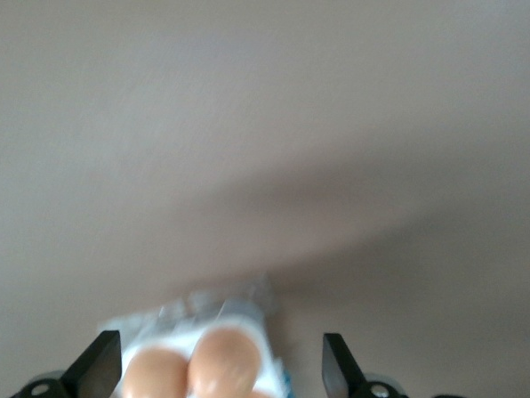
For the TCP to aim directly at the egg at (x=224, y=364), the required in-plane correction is 0.002 m to the left and 0.024 m down.
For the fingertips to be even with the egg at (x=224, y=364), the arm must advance 0.021 m.
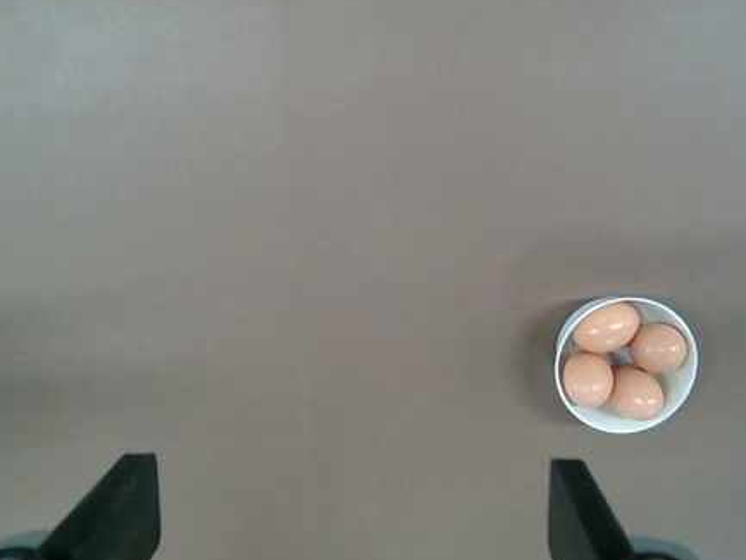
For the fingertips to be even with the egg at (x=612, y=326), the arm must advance 0.380 m.
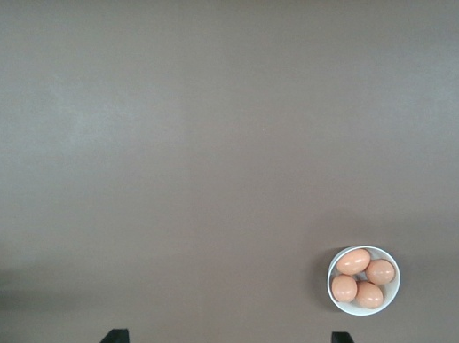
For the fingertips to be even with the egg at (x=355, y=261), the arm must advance 0.386 m.
